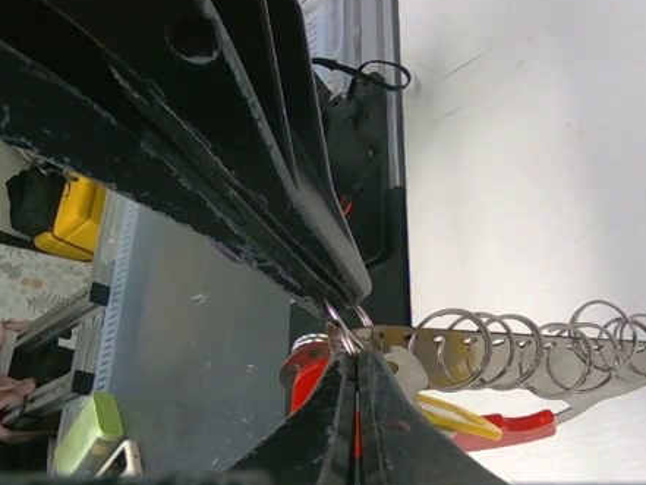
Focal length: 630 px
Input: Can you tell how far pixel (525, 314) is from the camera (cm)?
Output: 39.2 centimeters
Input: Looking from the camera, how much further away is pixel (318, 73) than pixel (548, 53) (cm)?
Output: 21.0 centimeters
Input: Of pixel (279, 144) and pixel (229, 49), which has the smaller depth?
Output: Pixel (229, 49)
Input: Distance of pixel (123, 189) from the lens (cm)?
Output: 12.5 centimeters
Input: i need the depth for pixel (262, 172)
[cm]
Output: 12.6 centimeters
